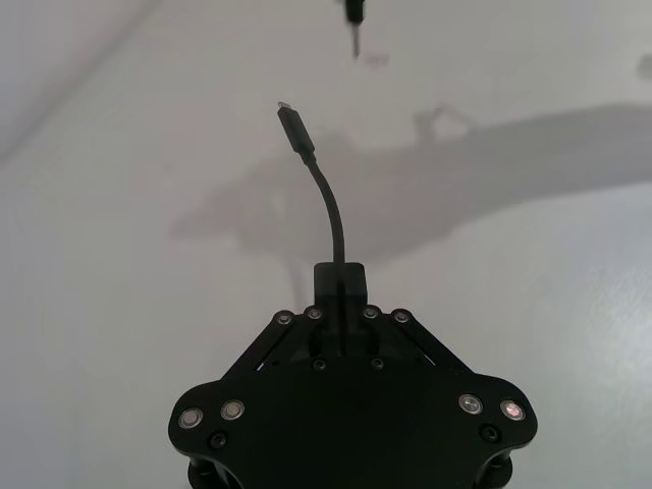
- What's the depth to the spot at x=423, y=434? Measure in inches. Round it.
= 4
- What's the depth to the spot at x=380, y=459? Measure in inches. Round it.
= 4
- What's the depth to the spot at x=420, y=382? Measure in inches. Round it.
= 4
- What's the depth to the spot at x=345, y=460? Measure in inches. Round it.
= 4
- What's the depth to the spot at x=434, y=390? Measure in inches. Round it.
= 4
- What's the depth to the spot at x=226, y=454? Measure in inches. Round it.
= 4
